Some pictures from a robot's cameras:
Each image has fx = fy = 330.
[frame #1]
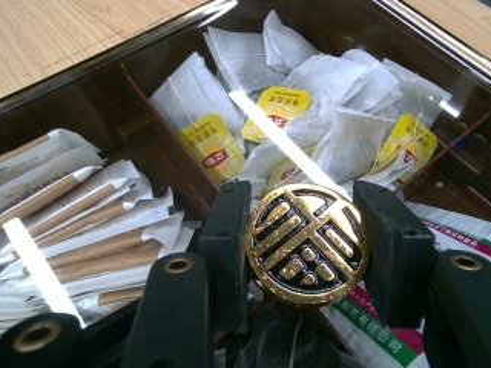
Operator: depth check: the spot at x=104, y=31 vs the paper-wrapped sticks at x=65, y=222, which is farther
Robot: the spot at x=104, y=31
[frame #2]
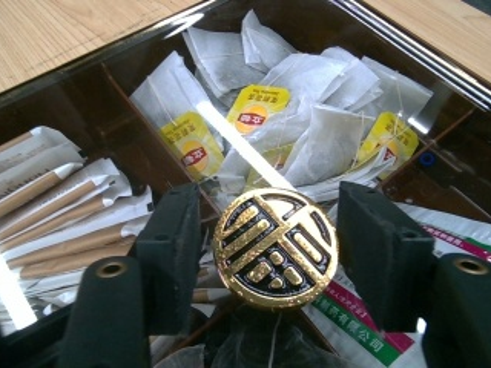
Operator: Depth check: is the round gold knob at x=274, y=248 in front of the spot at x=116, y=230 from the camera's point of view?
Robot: yes
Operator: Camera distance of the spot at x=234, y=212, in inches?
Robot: 3.6 in
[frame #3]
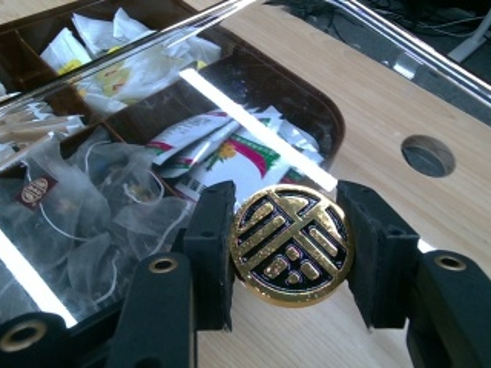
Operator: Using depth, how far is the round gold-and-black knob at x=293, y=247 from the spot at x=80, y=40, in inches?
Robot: 11.4 in
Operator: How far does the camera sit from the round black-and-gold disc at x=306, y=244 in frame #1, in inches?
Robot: 3.2 in
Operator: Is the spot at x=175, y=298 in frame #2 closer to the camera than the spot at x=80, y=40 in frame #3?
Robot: yes
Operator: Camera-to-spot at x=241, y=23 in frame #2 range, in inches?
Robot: 7.5 in
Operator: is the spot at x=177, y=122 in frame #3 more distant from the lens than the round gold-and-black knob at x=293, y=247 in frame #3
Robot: yes
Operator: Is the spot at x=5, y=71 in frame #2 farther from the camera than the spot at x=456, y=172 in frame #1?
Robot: yes
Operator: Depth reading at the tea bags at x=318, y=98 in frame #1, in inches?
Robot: 5.8 in
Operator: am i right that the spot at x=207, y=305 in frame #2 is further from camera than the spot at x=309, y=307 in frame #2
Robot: no
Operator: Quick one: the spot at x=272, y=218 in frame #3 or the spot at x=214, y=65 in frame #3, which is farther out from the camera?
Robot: the spot at x=214, y=65 in frame #3
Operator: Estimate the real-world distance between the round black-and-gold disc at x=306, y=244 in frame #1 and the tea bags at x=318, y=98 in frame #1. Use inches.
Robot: 3.4 in
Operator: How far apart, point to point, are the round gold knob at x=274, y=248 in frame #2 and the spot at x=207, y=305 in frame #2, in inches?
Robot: 1.5 in
